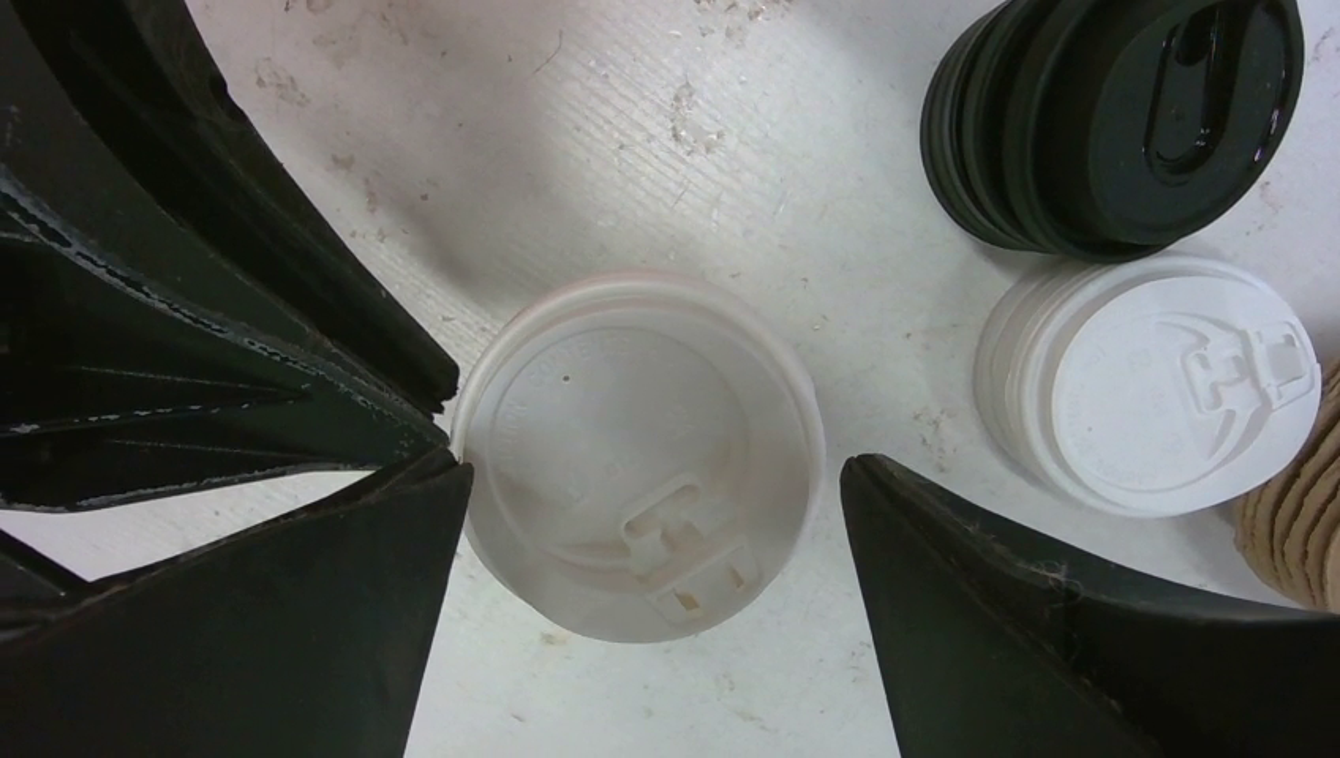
Is the white lid at column 639, row 430's width under 34 mm? Answer yes or no.
Answer:
No
Please report the distance between the lens and the white lid at column 639, row 430. In millimetres, please. Reply in plain English.
Answer:
From where the picture was taken, the white lid at column 639, row 430 is about 152 mm away.
